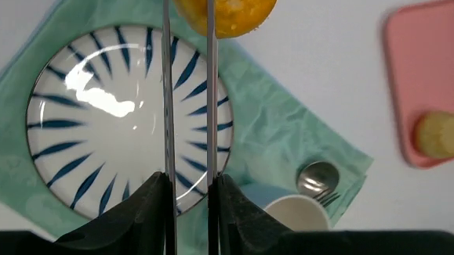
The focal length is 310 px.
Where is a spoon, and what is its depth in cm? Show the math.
Location: (317, 177)
Endpoints: (300, 172), (336, 186)
Size in pixels = sqrt((336 - 300)**2 + (186 - 172)**2) = 39 px
Physical size ~ 4.7 cm
Depth = focal length * physical size / size in pixels = 310 * 4.7 / 39 = 37.4 cm
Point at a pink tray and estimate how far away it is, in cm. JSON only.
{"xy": [415, 64], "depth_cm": 41.1}
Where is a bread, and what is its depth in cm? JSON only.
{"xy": [246, 1], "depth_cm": 20.1}
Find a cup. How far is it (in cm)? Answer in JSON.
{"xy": [297, 209], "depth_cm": 27.8}
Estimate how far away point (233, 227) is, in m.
0.083
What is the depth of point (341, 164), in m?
0.369
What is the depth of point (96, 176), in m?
0.304
